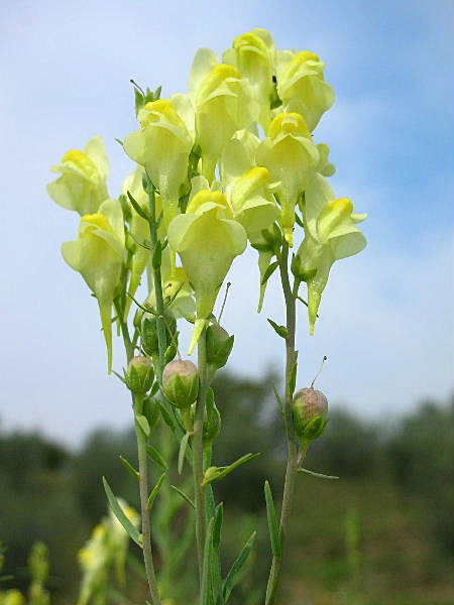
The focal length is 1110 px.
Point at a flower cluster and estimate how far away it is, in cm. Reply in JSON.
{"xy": [215, 186], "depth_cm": 21.3}
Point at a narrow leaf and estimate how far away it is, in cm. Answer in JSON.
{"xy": [272, 522], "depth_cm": 20.2}
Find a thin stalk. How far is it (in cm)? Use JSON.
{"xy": [290, 428], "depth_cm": 20.6}
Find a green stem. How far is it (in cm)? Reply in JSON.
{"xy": [201, 456], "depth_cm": 19.9}
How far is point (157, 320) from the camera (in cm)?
20.7
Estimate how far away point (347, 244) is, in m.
0.22
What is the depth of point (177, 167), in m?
0.21
